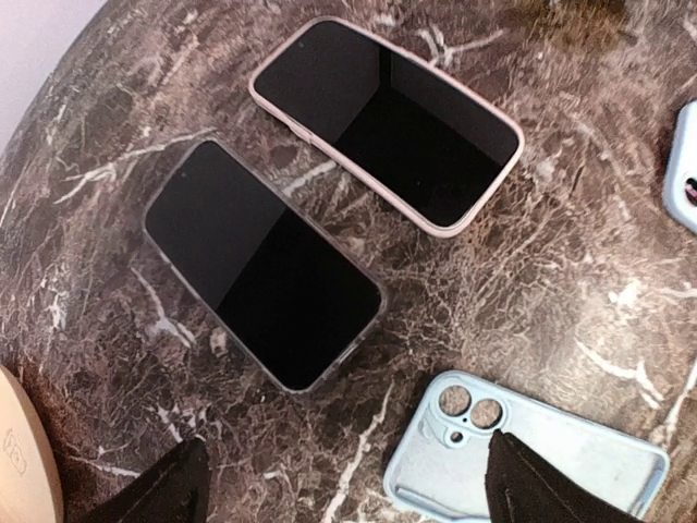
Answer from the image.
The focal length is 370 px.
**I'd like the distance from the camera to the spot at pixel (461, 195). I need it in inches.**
Approximately 6.7 inches.

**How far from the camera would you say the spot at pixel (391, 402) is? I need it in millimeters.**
Approximately 177 millimeters.

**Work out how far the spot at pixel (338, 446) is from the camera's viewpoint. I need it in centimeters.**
Approximately 17.9 centimeters.

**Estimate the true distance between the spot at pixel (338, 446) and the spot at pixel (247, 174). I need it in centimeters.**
Approximately 15.3 centimeters.

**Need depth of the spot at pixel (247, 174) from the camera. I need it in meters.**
Approximately 0.198 meters.

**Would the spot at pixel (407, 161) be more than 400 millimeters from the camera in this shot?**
No.

